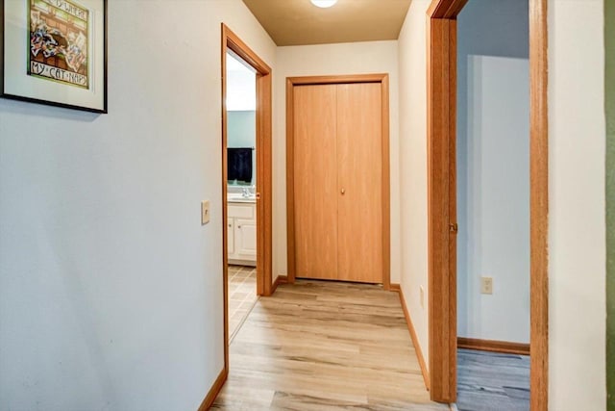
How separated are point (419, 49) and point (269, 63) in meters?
1.54

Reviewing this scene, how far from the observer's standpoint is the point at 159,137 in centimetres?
129

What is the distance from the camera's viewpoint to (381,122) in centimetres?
329

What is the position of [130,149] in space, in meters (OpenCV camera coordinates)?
(-0.61, -0.19, 1.12)

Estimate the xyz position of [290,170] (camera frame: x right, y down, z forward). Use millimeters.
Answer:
(-174, -359, 3395)

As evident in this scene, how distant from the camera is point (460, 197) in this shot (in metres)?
2.16

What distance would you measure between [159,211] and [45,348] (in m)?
0.58

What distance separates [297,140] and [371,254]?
142 cm

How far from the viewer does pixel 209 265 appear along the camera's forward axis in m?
1.73

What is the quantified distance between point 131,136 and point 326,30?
2.34 meters

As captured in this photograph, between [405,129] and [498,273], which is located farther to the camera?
[405,129]

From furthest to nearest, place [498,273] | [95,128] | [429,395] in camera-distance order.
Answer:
[498,273] → [429,395] → [95,128]

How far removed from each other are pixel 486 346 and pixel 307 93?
8.83ft

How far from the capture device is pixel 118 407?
3.53 ft

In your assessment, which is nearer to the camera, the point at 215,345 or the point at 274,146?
the point at 215,345

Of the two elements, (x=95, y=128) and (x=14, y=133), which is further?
(x=95, y=128)

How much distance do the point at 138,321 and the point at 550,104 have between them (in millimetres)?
1358

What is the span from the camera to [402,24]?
2.77m

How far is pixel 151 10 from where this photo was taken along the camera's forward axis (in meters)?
1.23

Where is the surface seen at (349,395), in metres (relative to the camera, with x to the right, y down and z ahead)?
(0.23, 1.02, 1.77)

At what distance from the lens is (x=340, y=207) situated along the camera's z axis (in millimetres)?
3416

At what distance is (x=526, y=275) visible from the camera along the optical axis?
2.13 m

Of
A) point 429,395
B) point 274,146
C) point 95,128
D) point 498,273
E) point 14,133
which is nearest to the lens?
point 14,133
